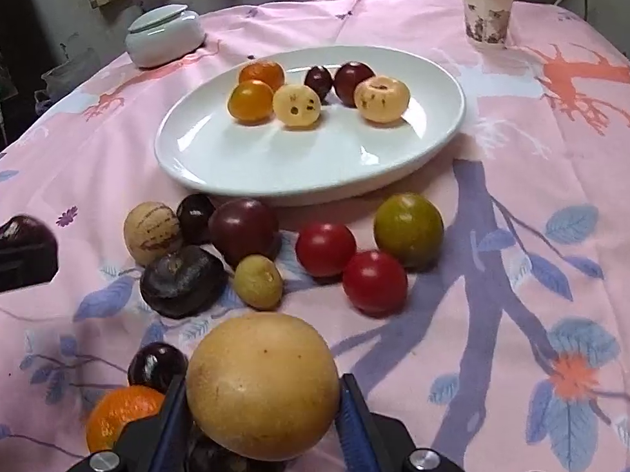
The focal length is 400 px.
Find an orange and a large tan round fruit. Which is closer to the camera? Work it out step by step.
Orange: at (129, 403), depth ≈ 15.3 cm
Large tan round fruit: at (262, 380), depth ≈ 9.9 cm
Depths: 9.9 < 15.3
Closer to the camera: large tan round fruit
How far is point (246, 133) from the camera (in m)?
0.330
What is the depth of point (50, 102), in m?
1.181
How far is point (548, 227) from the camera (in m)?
0.198
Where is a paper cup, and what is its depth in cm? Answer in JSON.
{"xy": [488, 2], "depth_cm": 32.0}
